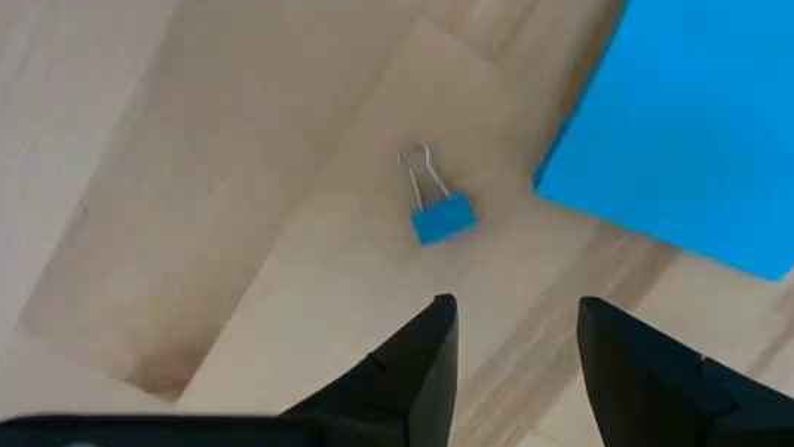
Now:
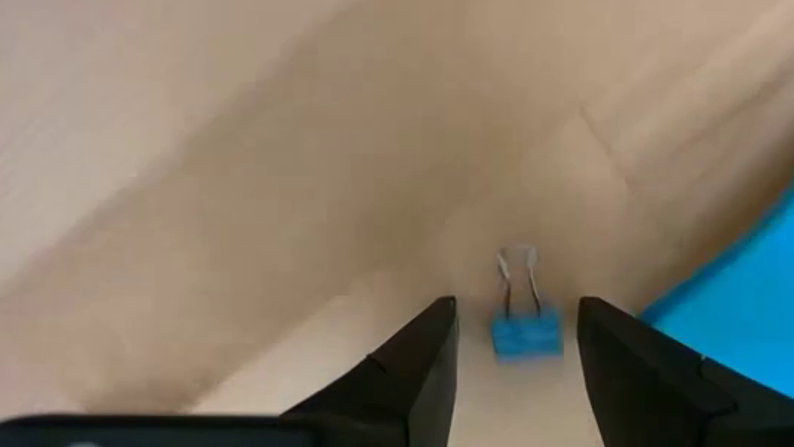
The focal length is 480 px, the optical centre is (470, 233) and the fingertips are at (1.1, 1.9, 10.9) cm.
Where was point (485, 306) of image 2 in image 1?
[401, 204]
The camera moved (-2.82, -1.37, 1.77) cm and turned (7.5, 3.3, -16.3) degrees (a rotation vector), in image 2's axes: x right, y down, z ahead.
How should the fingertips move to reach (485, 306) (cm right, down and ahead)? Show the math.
Match in image 1: (401, 204)
Lens distortion: small
With the camera's turn undone = (401, 204) rotated by (-7.5, -3.3, 16.3) degrees = (375, 244)
Shift in x = 375 − 485 = -110 px
Pixels from centre = 375 − 470 = -95 px
Depth = (focal length × move right − pixels from centre × move ahead) / shift = (480 × (-2.82) − (-95) × 1.77) / (-110) = (-1353.6 − (-168.15)) / (-110) = -1185.45 / (-110) = 10.8 cm
Right of the camera = (x − centre x) × depth / focal length = (485 − 470) × 10.8 / 480 = 0.3 cm
Down from the camera = (y − centre y) × depth / focal length = (306 − 233) × 10.8 / 480 = 1.6 cm
Offset = (right, down, depth) − fingertips = (0.3, 1.6, 10.8) − (1.1, 1.9, 10.9) = (-0.8, -0.3, -0.1) cm
Between the fingers? yes
